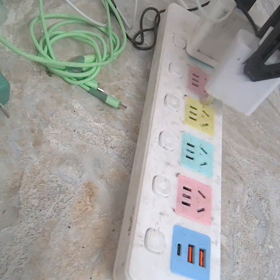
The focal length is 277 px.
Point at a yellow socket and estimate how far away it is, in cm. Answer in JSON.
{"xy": [199, 115], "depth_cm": 27.6}
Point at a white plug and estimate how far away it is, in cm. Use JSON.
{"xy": [233, 87], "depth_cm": 25.0}
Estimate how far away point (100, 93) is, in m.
0.273
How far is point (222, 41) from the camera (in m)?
0.280
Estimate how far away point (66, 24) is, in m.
0.303
